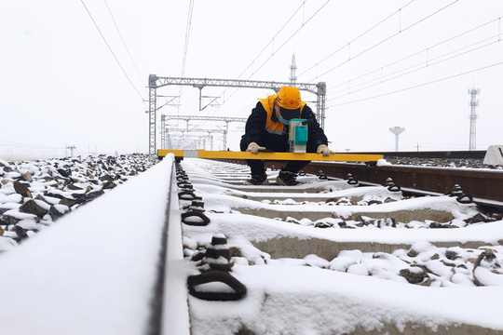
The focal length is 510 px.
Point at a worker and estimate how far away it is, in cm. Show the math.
Location: (278, 134)
Endpoints: (266, 183), (293, 87)
Size in pixels = √((293 − 266)² + (183 − 87)²) = 100 px
Real size ≈ 80.4 cm
Distance = focal length × real size ÷ size in pixels = 510 × 80.4 ÷ 100 = 410.0 cm
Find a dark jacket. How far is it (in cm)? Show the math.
Location: (277, 139)
Endpoints: (245, 129), (324, 134)
Size in pixels = √((324 − 245)² + (134 − 129)²) = 79 px
Real size ≈ 64.3 cm
Distance = focal length × real size ÷ size in pixels = 510 × 64.3 ÷ 79 = 415.1 cm
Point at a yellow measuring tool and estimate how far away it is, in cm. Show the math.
Location: (267, 156)
Endpoints: (157, 153), (381, 158)
Size in pixels = √((381 − 157)² + (158 − 153)²) = 224 px
Real size ≈ 165.2 cm
Distance = focal length × real size ÷ size in pixels = 510 × 165.2 ÷ 224 = 376.1 cm
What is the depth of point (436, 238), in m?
2.195
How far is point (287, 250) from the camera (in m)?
2.144
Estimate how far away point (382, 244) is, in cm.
215.6
